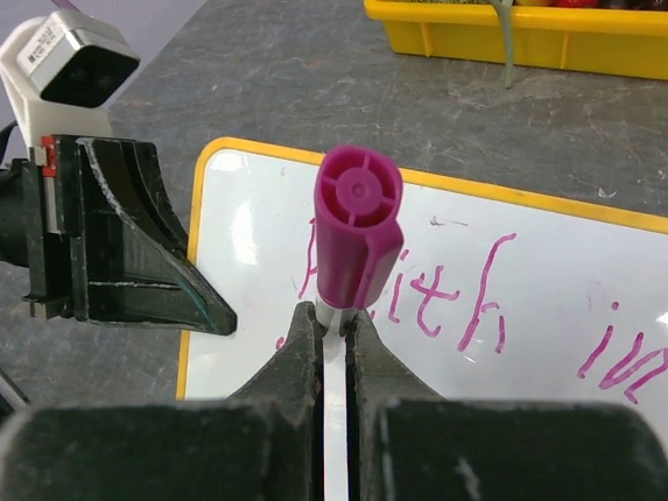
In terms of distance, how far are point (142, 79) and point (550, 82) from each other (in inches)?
19.90

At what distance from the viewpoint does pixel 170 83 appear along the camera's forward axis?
1.940ft

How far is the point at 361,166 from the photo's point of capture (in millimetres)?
63

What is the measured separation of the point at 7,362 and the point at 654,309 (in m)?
0.52

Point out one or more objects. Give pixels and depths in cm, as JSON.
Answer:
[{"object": "magenta cap", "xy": [359, 239], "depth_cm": 6.6}]

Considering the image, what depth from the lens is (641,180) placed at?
1.068ft

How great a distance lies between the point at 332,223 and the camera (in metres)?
0.07

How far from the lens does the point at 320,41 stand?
0.53 m

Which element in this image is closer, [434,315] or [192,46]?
[434,315]

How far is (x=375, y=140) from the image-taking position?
1.402 ft

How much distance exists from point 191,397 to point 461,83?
1.169 feet

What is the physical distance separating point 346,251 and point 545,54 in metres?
0.40

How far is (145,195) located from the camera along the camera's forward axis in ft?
0.86

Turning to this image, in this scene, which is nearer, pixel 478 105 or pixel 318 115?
pixel 478 105

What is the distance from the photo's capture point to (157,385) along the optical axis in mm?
372

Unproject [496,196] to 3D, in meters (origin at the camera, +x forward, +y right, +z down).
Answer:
(0.182, 0.065, -0.022)

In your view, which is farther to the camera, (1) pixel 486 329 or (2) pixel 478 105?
(2) pixel 478 105

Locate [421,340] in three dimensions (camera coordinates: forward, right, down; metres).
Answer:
(0.203, 0.039, 0.041)
